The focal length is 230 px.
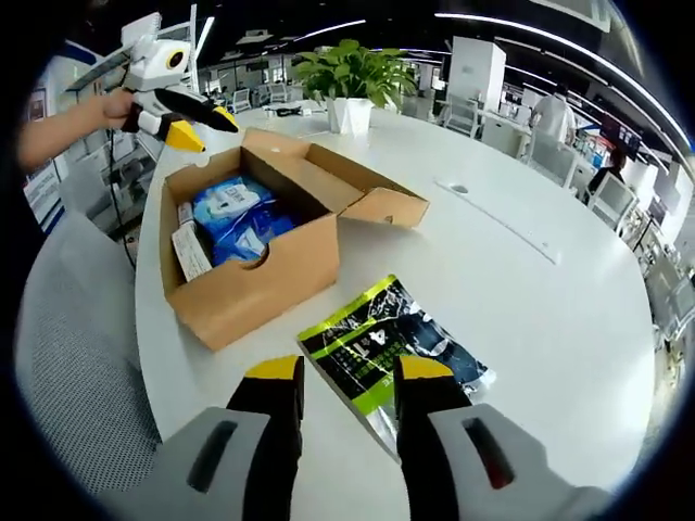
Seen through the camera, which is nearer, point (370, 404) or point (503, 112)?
point (370, 404)

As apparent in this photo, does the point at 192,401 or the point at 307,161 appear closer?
the point at 192,401

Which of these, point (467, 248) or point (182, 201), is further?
point (182, 201)

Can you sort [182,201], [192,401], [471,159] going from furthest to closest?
[471,159], [182,201], [192,401]

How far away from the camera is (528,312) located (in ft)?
0.720

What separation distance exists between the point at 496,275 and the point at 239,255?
318 mm

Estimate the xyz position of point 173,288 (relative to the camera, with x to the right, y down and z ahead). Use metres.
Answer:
(-0.144, 0.025, 0.147)

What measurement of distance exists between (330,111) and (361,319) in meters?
0.688

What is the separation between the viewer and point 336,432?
145mm

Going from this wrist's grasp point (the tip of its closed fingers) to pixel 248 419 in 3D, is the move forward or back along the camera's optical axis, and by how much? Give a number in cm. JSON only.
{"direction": "back", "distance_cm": 7.2}

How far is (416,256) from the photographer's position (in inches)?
11.21

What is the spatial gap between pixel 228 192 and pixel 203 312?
0.791ft

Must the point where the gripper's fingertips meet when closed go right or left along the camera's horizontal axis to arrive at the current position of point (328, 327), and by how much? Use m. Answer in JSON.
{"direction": "left", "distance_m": 0.031}

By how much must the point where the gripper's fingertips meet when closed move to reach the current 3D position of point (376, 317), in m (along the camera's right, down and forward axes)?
(0.016, 0.004, 0.092)

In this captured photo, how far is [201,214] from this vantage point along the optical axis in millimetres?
291

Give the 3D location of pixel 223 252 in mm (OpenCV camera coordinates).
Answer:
(-135, -5, 220)

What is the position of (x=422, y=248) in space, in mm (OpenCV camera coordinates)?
(99, -12, 296)

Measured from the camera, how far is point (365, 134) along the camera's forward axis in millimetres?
685

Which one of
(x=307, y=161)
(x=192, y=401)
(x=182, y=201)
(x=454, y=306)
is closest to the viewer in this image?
(x=192, y=401)

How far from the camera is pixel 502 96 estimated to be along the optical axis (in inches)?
148.11

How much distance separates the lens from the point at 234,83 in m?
4.383

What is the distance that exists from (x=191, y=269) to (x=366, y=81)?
2.160 feet

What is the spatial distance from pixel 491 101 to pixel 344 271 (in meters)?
5.801

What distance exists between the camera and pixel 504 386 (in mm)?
161

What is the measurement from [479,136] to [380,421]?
334.0 cm

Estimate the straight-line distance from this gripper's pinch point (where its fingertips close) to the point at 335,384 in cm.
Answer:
7.5

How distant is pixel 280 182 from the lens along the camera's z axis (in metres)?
0.258
